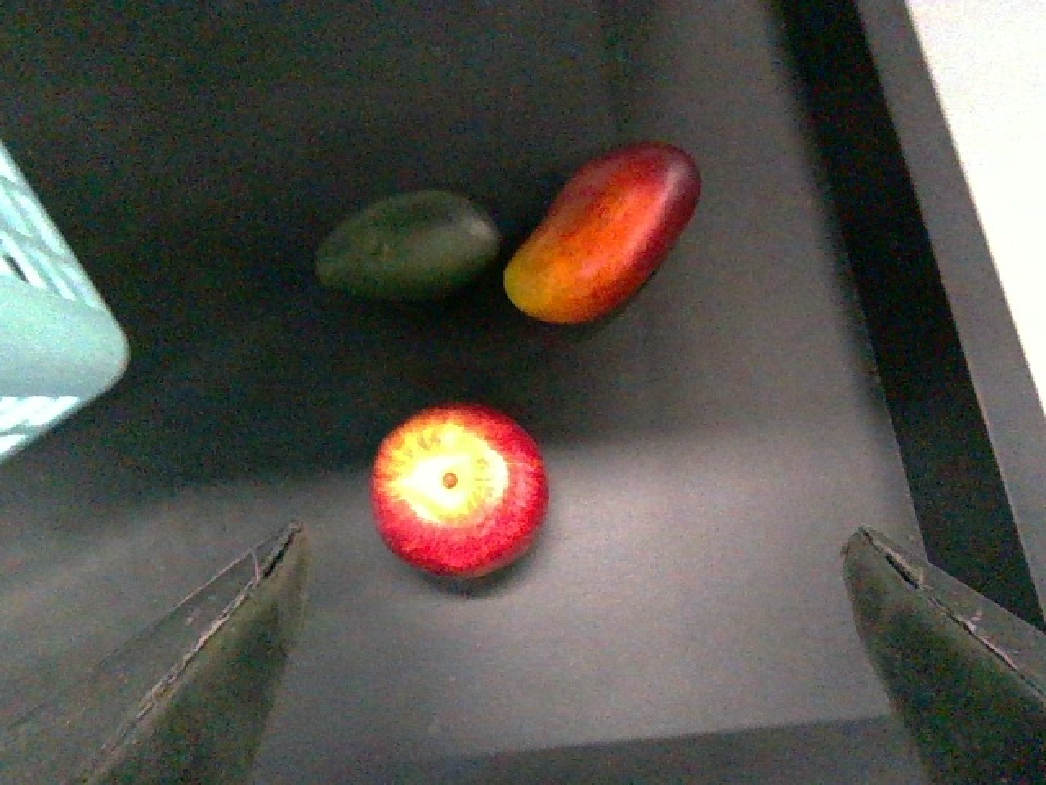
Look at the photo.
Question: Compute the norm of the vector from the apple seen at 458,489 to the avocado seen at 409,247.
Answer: approx. 13.3 centimetres

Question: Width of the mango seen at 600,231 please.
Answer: approx. 6.4 centimetres

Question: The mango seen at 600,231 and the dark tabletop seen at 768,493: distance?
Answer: approx. 16.0 centimetres

